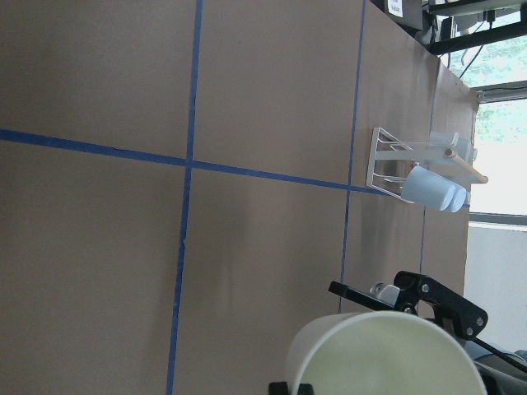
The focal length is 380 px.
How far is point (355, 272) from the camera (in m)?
0.82
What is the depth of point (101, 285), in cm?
42.9
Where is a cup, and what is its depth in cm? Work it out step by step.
Pixel: (394, 353)
Edge pixels: (288, 353), (465, 353)
Size in pixels = 465 - 288 = 177 px
Actual size ≈ 11.2 cm
Depth = focal length * actual size / size in pixels = 380 * 11.2 / 177 = 24.0 cm
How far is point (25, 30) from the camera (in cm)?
36.4
